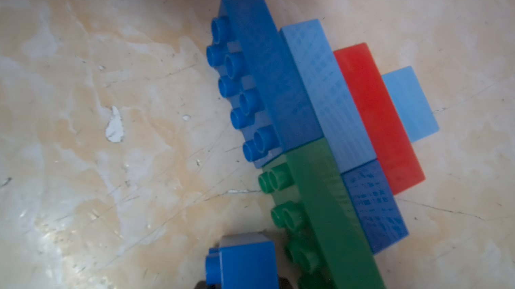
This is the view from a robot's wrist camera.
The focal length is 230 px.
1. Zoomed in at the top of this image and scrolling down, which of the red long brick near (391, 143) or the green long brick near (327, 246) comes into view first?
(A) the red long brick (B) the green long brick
(A) the red long brick
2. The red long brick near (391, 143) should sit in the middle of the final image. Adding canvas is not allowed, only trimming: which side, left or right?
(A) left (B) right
(A) left
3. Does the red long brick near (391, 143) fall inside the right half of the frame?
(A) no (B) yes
(B) yes
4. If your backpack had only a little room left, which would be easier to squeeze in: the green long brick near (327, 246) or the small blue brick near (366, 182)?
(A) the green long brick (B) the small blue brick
(B) the small blue brick
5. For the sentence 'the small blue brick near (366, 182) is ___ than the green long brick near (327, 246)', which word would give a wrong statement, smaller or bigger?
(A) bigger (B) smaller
(A) bigger
